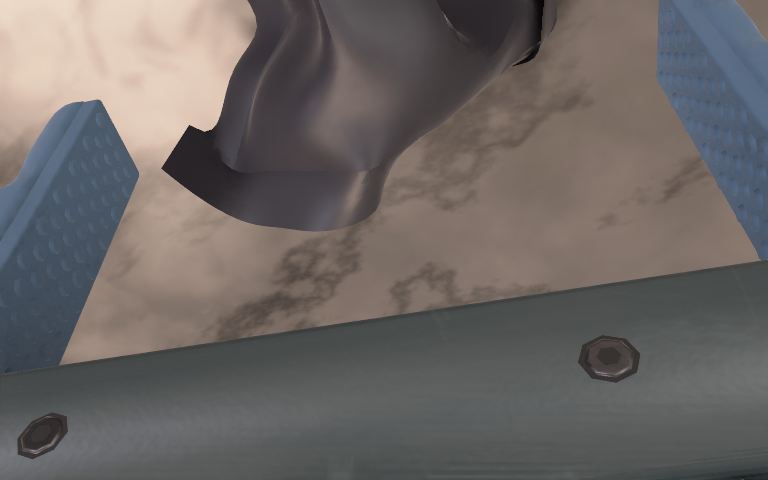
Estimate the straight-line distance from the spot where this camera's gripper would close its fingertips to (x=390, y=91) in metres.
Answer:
0.034

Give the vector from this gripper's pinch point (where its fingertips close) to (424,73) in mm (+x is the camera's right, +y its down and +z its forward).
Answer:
(12, -10, 33)

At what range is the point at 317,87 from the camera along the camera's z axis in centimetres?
18.6

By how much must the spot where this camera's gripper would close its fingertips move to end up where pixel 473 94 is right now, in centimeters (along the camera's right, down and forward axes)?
(2.7, -1.0, 5.5)

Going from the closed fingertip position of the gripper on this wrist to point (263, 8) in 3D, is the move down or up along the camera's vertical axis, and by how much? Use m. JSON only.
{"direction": "up", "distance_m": 0.042}

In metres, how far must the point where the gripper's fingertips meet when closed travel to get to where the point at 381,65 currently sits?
0.032

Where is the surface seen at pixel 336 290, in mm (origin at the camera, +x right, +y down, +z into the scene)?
(-21, 22, 327)

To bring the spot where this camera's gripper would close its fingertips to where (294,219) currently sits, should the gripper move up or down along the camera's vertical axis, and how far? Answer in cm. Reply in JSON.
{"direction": "down", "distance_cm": 2.5}

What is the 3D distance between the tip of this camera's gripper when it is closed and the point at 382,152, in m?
0.040

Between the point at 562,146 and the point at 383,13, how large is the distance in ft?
0.403

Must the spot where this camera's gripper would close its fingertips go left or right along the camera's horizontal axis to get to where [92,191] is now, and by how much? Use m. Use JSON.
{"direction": "left", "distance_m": 0.055}

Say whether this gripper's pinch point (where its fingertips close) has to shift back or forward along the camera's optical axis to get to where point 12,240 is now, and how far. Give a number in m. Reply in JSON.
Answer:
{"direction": "back", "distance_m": 0.033}

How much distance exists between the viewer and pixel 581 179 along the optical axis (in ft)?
0.942

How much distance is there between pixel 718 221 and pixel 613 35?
0.101 meters

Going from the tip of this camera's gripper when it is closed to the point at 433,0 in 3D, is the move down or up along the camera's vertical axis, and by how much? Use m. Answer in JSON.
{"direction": "up", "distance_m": 0.028}

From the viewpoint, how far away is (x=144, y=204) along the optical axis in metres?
0.294

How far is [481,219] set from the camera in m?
0.300

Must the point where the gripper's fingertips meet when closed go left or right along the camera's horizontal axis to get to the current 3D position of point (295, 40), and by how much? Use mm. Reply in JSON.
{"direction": "left", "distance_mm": 24}

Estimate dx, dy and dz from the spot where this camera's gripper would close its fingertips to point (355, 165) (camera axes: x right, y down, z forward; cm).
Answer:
(-0.6, 1.2, 4.0)
